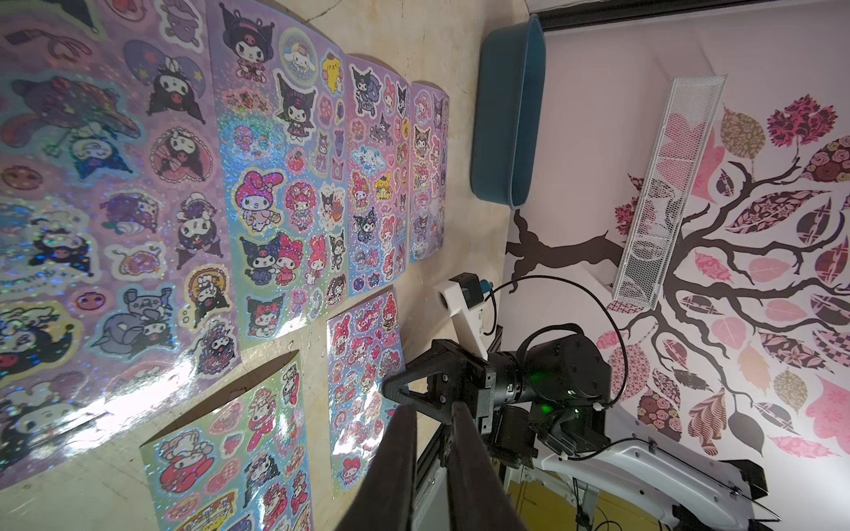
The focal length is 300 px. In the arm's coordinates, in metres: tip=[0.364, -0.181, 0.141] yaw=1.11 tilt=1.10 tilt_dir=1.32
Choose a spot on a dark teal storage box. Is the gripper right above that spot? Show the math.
Dark teal storage box: pixel (511, 72)
Spot straight below the gripper: (213, 328)
Gap right in the picture ≈ 0.360 m
Gap up in the picture ≈ 0.180 m
Picture right, in the arm's axes = (cos(yaw), sin(yaw)) = (cos(1.11), sin(1.11)) = (0.445, 0.896)
Picture up, in the arm's axes = (-sin(yaw), cos(yaw)) = (-0.896, 0.445)
Move = gap right × picture right + gap up × picture up = 0.360 × (0.445, 0.896) + 0.180 × (-0.896, 0.445) = (-0.001, 0.403) m
Goal = tip + move = (0.364, -0.181) + (-0.001, 0.403) = (0.363, 0.222) m
Length of the move = √((-0.001)² + 0.403²) = 0.403 m
Lined up (within 0.02 m)? 0.403 ≥ 0.02, so no
